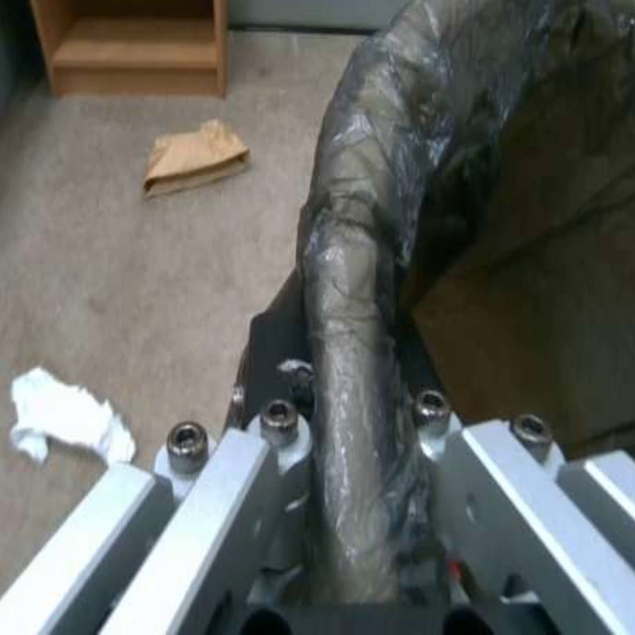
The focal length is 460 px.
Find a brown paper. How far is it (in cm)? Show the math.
Pixel: (187, 159)
Opposite edges: (148, 171), (241, 141)
Size in pixels = √((241 - 148)² + (171 - 141)²) = 98 px
Physical size ≈ 17.7 cm
Distance = focal length × physical size / size in pixels = 460 × 17.7 / 98 = 83.1 cm
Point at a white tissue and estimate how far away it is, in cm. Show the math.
Pixel: (54, 409)
Opposite edges: (16, 414), (121, 418)
Size in pixels = √((121 - 16)² + (418 - 414)²) = 105 px
Physical size ≈ 13.0 cm
Distance = focal length × physical size / size in pixels = 460 × 13.0 / 105 = 57.0 cm
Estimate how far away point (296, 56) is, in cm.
115.3
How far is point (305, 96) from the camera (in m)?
1.044
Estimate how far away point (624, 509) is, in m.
0.078
